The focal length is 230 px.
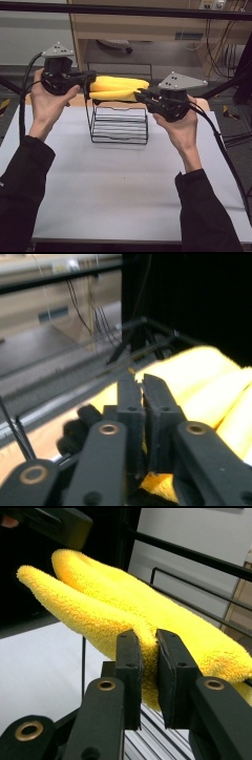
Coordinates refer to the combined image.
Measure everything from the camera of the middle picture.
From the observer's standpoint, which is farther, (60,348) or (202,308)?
(60,348)

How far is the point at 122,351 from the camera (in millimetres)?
1468

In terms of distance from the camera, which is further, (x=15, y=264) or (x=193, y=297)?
(x=193, y=297)

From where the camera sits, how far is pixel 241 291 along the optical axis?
116.5 centimetres

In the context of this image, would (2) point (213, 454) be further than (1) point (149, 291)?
No

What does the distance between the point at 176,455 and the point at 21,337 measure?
6.820 ft

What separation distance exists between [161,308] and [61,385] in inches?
32.91

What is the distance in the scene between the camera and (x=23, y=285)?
0.90 metres

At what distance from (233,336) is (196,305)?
27.9cm

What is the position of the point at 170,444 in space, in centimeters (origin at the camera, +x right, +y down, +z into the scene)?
(1.5, 2.2, 7.7)

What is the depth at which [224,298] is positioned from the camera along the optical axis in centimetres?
124.5

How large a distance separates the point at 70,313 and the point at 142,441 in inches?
61.28

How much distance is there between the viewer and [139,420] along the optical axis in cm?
7.9

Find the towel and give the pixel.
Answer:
(207, 391)

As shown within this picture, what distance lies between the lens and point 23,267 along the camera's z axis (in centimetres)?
113.8

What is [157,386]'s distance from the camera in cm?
9.9

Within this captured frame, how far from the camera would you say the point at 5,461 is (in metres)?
0.43

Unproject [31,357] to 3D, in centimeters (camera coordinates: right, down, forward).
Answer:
(-71.3, -17.1, 169.7)
